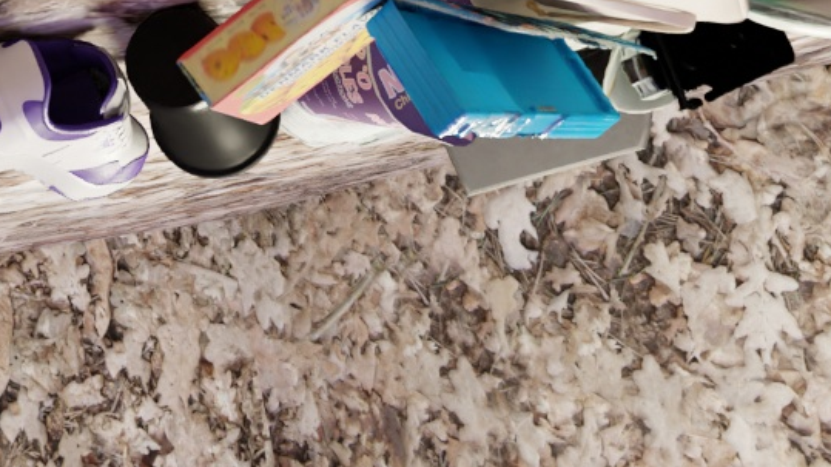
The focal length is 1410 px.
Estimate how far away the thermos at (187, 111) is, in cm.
105.8
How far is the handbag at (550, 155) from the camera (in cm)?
139.6
